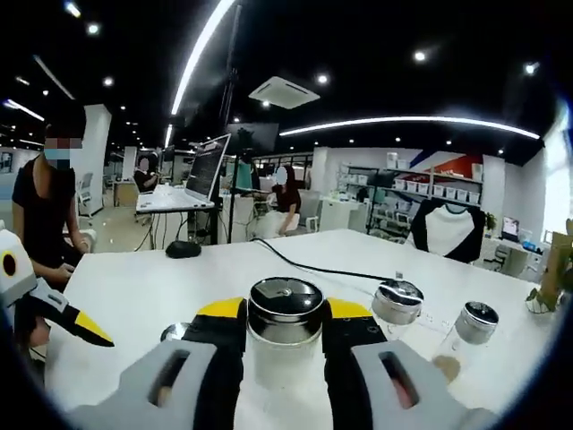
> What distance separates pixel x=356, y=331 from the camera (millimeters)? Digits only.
67
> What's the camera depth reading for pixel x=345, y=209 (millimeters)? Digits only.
3364
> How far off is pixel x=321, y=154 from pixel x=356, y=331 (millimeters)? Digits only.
5715
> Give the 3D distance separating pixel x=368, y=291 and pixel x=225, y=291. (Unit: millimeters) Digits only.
305
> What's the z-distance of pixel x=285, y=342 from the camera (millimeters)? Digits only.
86
